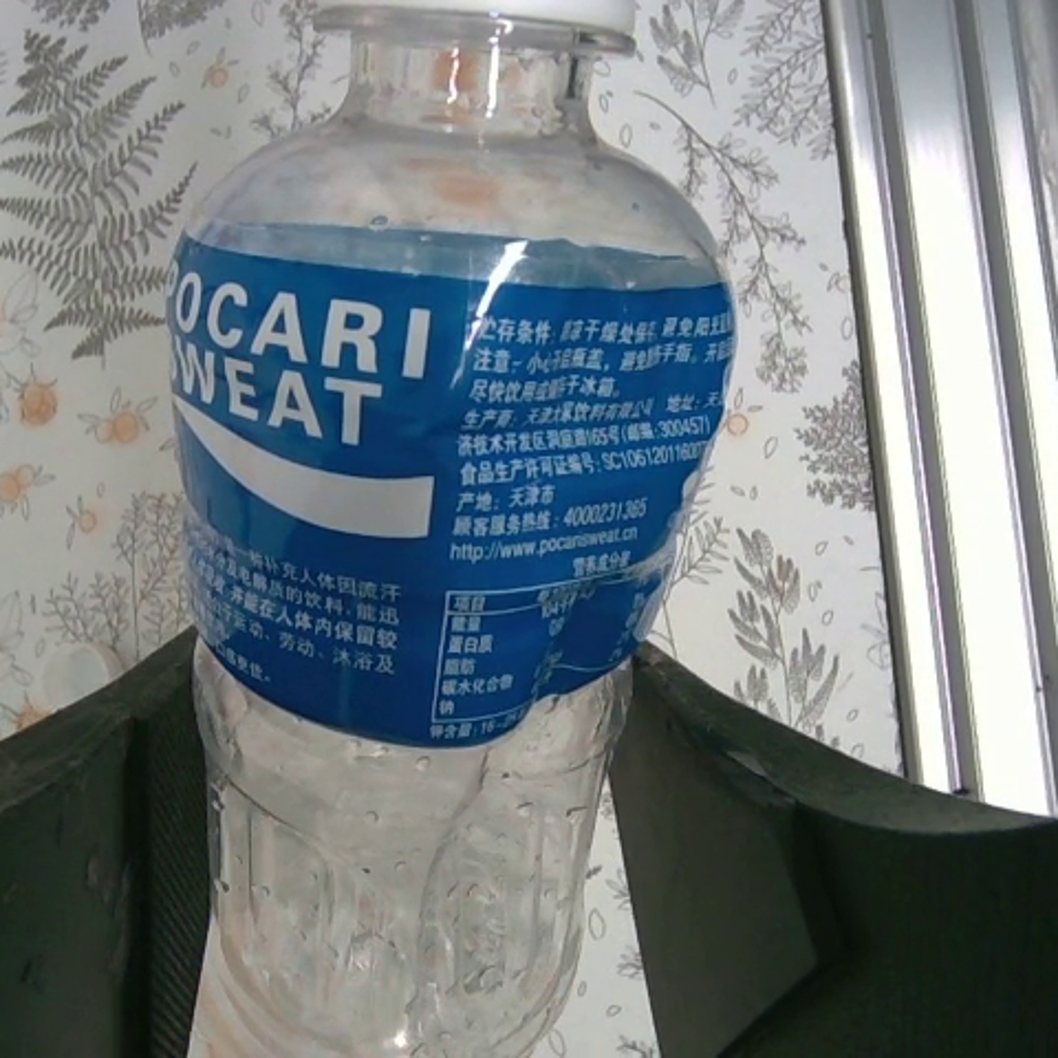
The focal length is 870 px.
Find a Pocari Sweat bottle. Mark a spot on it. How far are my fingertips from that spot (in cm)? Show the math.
Where the fingertips would meet: at (417, 639), depth ≈ 14.9 cm
Pocari Sweat bottle: at (450, 318), depth ≈ 7.0 cm
Forward = object depth - fingertip depth = 7.0 - 14.9 = -7.9 cm
Right of the fingertips ≈ 0.2 cm
Down from the fingertips ≈ -3.6 cm
Distance = √(forward² + right² + down²) = √((-7.9)² + 0.2² + (-3.6)²) = 8.7 cm
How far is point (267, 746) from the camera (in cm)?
9.9
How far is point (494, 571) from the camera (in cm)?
8.0
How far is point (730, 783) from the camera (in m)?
0.08
